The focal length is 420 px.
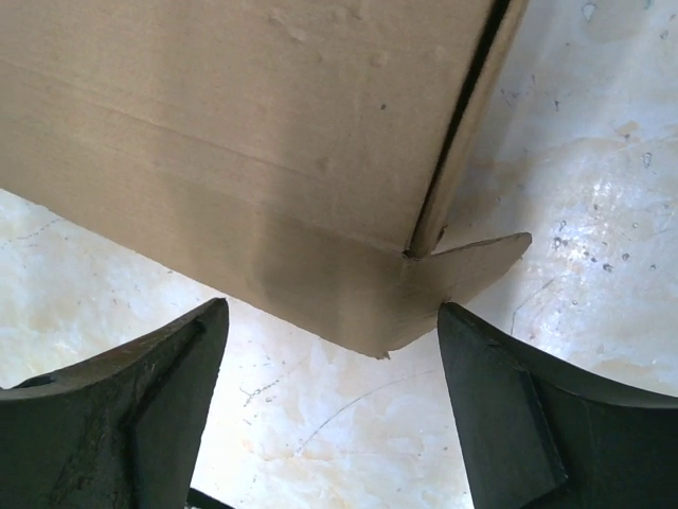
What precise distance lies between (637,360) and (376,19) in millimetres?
164

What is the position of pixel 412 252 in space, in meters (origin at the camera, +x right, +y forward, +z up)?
(0.022, 0.124, 0.001)

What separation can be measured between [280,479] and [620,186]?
0.234m

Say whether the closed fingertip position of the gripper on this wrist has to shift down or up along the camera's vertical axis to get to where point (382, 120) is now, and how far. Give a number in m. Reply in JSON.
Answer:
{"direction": "up", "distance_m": 0.059}

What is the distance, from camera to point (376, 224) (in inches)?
4.90

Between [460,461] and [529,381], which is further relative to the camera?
[460,461]

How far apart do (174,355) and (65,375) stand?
24 mm

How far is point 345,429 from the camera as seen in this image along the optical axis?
22.4 centimetres

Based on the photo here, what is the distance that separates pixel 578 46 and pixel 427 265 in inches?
3.95

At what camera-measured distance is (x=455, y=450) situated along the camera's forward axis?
0.206 m

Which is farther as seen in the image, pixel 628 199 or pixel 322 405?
pixel 322 405

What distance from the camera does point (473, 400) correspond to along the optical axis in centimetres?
11.1

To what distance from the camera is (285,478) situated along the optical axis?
247mm

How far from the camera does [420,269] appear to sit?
12.8 centimetres

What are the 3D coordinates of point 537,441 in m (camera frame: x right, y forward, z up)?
(0.037, 0.076, -0.034)

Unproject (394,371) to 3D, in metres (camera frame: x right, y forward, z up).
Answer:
(0.028, 0.205, -0.056)

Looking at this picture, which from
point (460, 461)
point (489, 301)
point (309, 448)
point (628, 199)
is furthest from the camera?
point (309, 448)

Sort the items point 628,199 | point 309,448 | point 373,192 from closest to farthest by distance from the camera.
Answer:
point 373,192 → point 628,199 → point 309,448

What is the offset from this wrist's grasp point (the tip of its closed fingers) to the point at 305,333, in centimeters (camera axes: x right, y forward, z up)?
(-1.4, 6.7, -1.9)

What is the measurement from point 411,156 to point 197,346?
0.264 ft

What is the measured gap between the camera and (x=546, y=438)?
7.3cm

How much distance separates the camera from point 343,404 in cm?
22.0

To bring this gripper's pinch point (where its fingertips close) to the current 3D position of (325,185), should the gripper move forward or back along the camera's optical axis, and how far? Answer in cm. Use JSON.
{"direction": "back", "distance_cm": 2.4}

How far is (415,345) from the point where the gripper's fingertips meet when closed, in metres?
0.067

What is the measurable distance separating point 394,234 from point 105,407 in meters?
0.084

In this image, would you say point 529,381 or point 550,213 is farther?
point 550,213

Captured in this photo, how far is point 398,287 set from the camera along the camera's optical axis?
0.130 m
